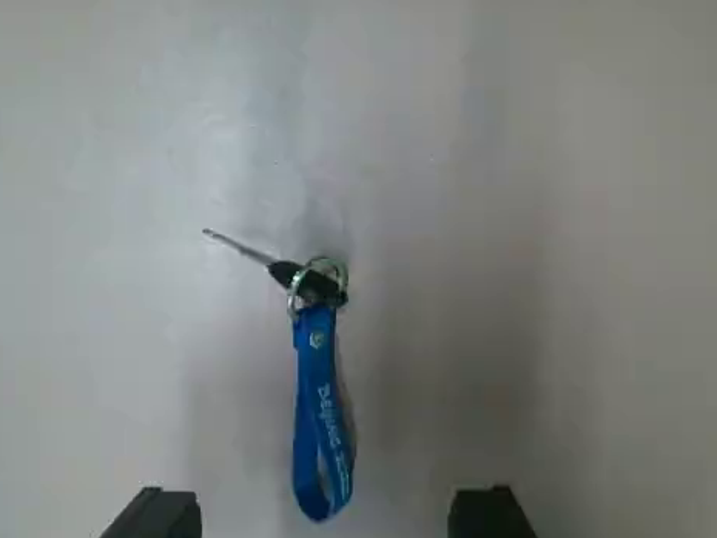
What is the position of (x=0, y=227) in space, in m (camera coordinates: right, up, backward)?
(-0.149, 0.017, -0.250)

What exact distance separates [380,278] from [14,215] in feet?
0.507

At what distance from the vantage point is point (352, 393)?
26.1 centimetres

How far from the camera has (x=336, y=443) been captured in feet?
0.806

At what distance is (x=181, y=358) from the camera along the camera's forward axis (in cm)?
25.7

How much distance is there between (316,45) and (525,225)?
0.116 meters

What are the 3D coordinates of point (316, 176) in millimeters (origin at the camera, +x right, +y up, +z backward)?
(-17, 39, -255)

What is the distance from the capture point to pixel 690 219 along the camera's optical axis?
265 mm

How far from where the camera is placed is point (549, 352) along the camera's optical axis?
26.5cm

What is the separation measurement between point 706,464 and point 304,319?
203mm

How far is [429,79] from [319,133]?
0.168 ft

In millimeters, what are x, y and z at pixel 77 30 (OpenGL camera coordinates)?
(-113, 96, -248)

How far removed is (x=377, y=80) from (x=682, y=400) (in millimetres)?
200

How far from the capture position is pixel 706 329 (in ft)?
0.881

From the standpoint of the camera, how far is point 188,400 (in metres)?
0.258

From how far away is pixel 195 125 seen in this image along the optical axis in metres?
0.252

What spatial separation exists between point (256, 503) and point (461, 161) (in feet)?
0.578

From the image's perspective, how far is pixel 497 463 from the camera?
0.873 feet
